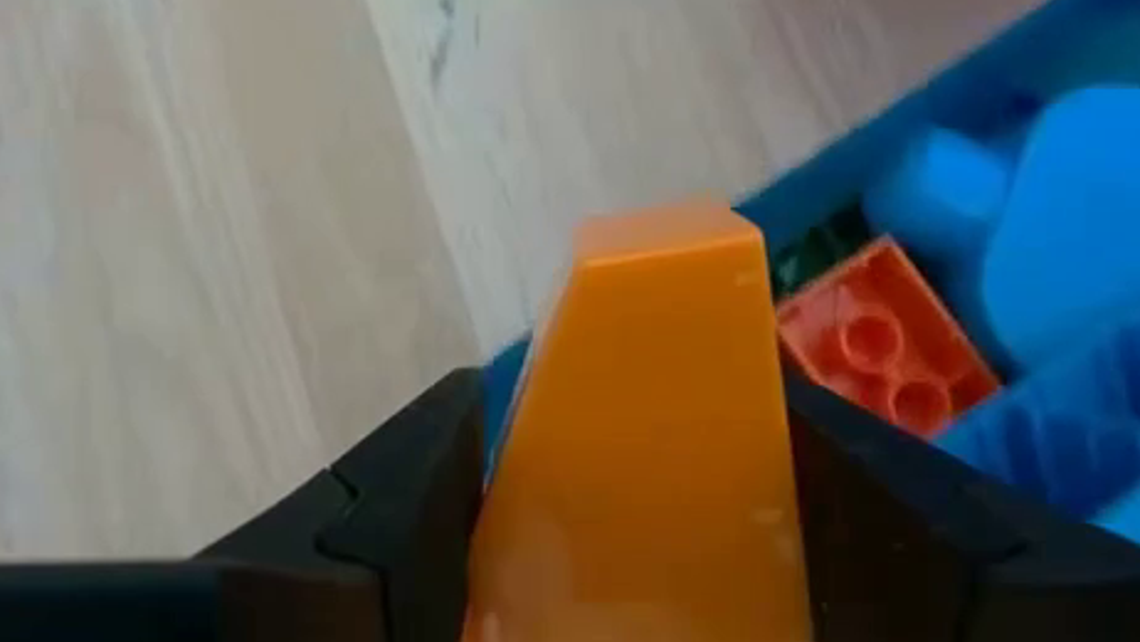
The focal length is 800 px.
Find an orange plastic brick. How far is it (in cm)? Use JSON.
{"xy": [640, 576], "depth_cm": 8.4}
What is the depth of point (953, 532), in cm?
6.2
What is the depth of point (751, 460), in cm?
8.2
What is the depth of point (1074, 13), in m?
0.175
